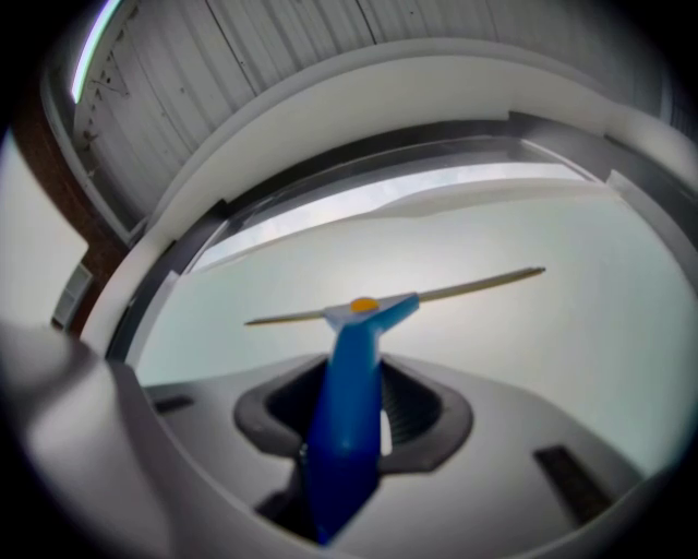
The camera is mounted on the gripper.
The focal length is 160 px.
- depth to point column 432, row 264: 0.175 meters.
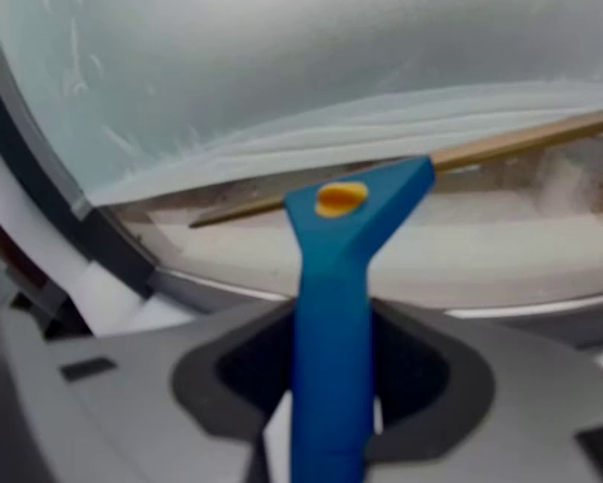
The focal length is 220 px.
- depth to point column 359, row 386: 0.085 meters.
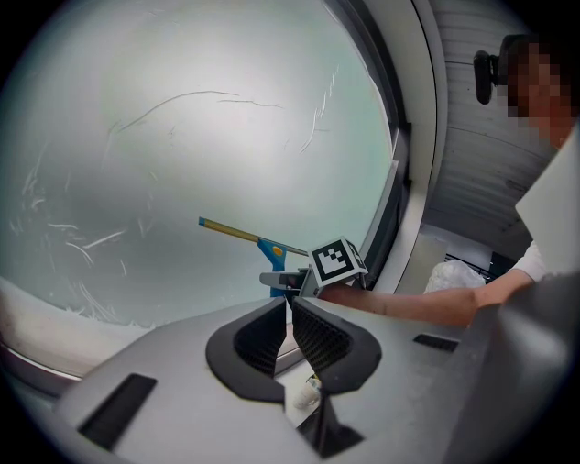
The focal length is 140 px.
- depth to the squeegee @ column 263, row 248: 0.302 meters.
